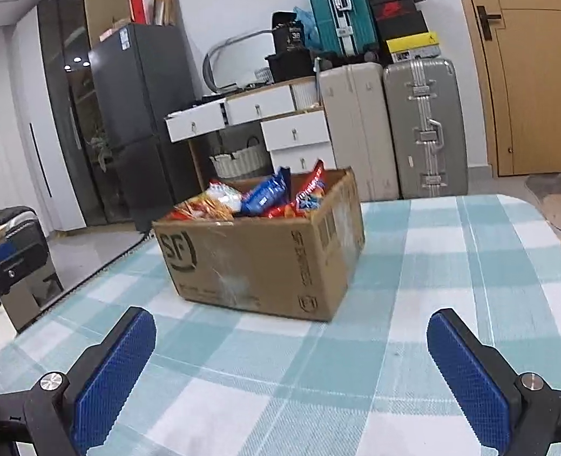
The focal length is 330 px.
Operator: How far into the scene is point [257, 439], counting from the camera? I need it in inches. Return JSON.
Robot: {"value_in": 8.6}
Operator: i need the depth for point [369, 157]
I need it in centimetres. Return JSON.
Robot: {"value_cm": 177.9}
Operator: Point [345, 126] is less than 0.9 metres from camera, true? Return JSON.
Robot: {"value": false}
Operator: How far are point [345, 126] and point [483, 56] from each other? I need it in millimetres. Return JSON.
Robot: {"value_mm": 1140}
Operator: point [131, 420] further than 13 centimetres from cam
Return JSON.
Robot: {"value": true}
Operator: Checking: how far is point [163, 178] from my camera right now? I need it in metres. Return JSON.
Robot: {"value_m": 2.369}
